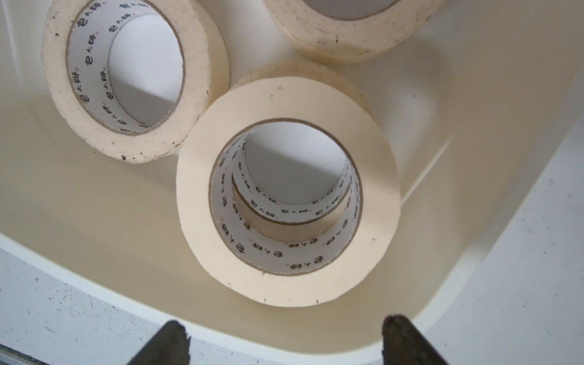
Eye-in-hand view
Distance of the point at (227, 145) from the lens?
=> Its depth is about 147 mm.
If I'm looking through this camera, how far away is the point at (354, 128)?
=> About 141 mm from the camera.
Of the point at (98, 269) and the point at (151, 100), which is a longer way from the camera?
=> The point at (151, 100) is farther.
Distance from the point at (151, 100) to the point at (354, 128)?
=> ~159 mm
Depth of the point at (390, 234) from the viewer?
=> The point at (390, 234) sits about 152 mm away.
From this vantage point, how far off is the point at (49, 335)?
=> I'd say 267 mm.
How far is the point at (40, 202) from where the picture was taken?
=> The depth is 172 mm.
